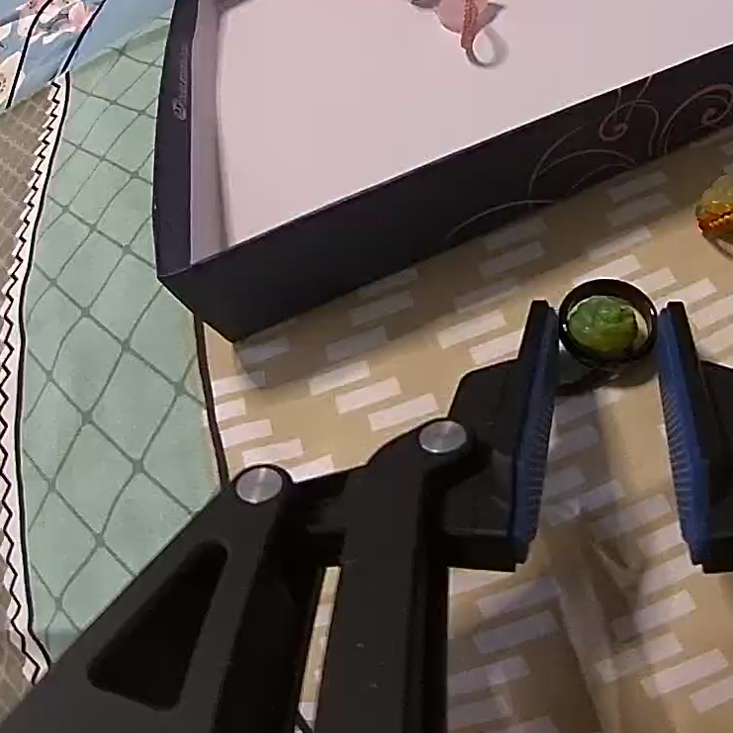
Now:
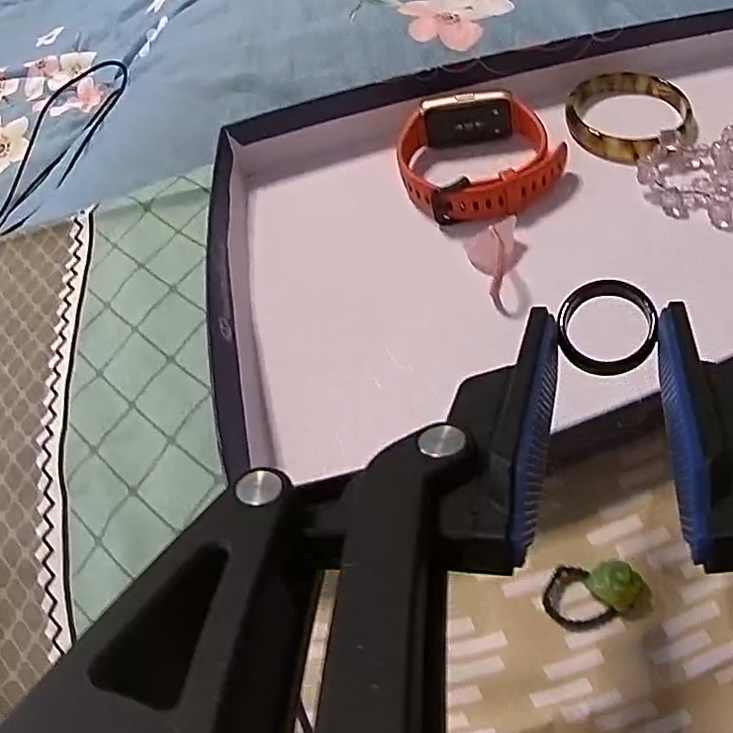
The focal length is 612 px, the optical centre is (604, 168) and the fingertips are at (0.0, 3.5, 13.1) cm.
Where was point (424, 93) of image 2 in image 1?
out of view
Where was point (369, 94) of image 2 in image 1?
out of view
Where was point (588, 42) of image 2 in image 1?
out of view
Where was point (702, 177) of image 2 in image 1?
out of view
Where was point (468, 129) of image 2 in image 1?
out of view
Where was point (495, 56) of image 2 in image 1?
out of view
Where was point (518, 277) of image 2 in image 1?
[494, 32]
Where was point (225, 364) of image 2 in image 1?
[172, 134]
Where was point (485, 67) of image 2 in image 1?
out of view
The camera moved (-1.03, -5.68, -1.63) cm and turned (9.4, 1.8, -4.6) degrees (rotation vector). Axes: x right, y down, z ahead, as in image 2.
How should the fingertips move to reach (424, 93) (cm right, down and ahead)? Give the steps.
Same point in image 1: out of view, so can't triangulate
Depth by eye ≈ 28.1 cm
Right of the camera ≈ -8.5 cm
Down from the camera ≈ -3.6 cm
From the fingertips = (right, down, depth) - fingertips = (-8.5, -3.6, 28.1) - (0.0, 3.5, 13.1) = (-8.5, -7.1, 15.0) cm
Between the fingers? no
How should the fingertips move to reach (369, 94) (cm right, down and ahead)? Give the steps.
Same point in image 1: out of view, so can't triangulate
Depth by eye ≈ 26.9 cm
Right of the camera ≈ -11.0 cm
Down from the camera ≈ -3.5 cm
From the fingertips = (right, down, depth) - fingertips = (-11.0, -3.5, 26.9) - (0.0, 3.5, 13.1) = (-11.0, -7.0, 13.8) cm
Between the fingers? no
